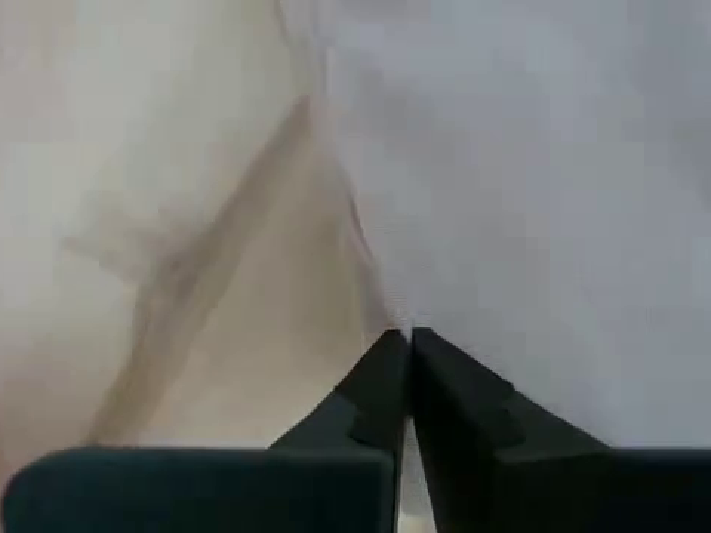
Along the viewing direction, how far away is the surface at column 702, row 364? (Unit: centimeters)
13.1 centimeters
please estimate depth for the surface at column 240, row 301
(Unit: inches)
5.4 inches
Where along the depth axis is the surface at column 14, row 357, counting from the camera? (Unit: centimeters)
13.9 centimeters
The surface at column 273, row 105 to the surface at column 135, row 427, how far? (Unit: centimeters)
10.0 centimeters
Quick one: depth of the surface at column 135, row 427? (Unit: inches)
5.5 inches
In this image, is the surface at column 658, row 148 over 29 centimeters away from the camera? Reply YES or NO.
NO
